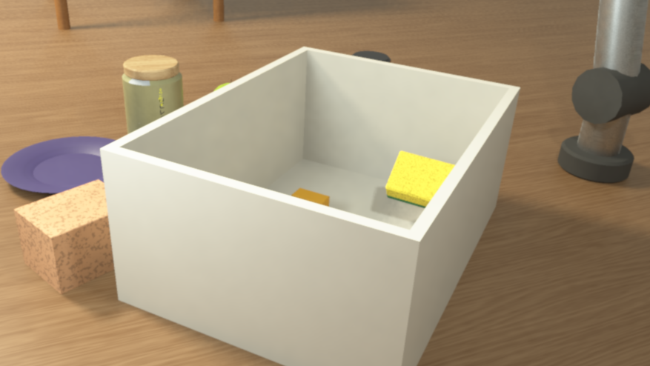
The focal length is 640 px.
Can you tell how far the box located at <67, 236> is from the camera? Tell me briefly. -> 63.4 cm.
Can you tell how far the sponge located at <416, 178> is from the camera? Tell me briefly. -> 78.2 cm.
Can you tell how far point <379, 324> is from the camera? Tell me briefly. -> 51.3 cm.
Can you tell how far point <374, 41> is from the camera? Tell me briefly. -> 157.4 cm.
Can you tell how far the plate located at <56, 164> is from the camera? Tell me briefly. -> 89.7 cm.
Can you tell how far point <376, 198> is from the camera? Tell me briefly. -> 86.4 cm.
